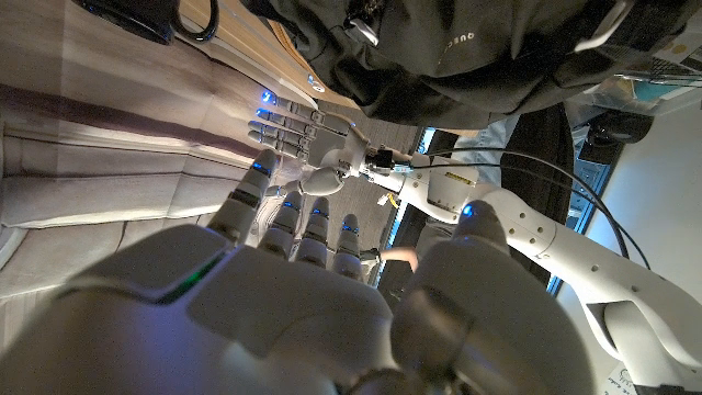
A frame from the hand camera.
Relative to the camera, point (123, 165) sits at a depth of 48.0 cm.
For point (417, 41) versus point (168, 25), the deeper object is point (168, 25).
Measured from the camera, the farther of point (341, 202) and point (187, 45) is point (341, 202).
From the viewpoint of this photo, point (216, 82) is 58.7 cm away.
Seen from the camera, point (530, 69) lies at a depth of 20.4 cm.
